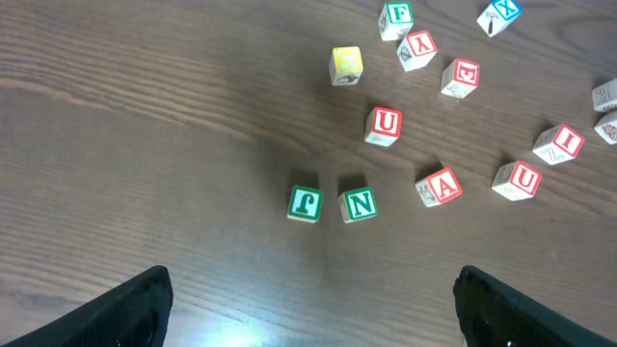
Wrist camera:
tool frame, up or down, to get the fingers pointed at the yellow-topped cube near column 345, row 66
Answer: Up.
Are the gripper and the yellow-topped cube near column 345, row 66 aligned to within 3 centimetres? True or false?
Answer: False.
